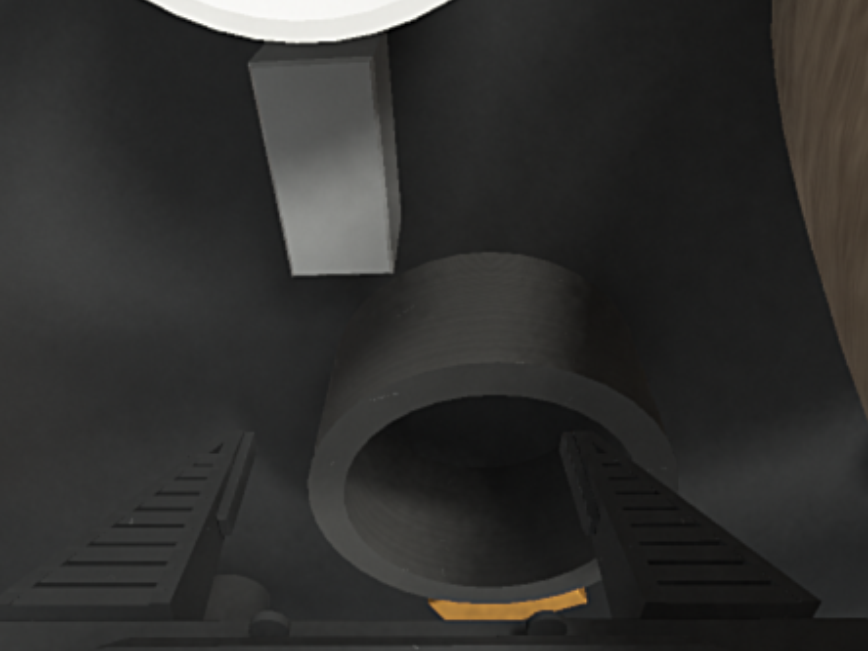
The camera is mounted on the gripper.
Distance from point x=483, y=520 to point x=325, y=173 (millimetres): 125
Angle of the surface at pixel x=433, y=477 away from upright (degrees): 0
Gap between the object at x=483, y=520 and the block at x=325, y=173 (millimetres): 15
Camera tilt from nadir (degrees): 35
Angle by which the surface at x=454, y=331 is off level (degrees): 90
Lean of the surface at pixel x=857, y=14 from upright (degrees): 12
